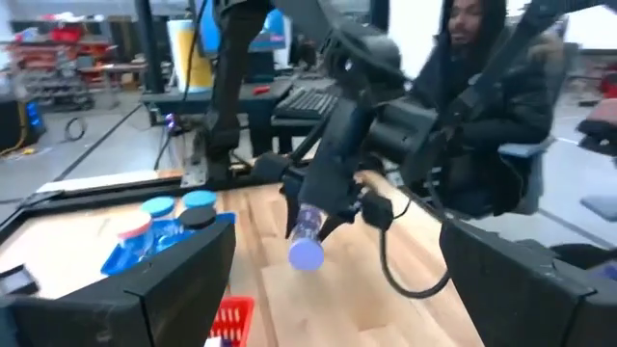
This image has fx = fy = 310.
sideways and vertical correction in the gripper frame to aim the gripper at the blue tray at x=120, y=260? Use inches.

9.6 inches left and 6.7 inches down

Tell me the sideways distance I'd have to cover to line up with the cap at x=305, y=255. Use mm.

19 millimetres left

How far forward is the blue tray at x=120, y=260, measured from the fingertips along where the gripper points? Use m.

roughly 0.222 metres

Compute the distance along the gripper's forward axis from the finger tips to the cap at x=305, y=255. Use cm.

roughly 24.2 centimetres

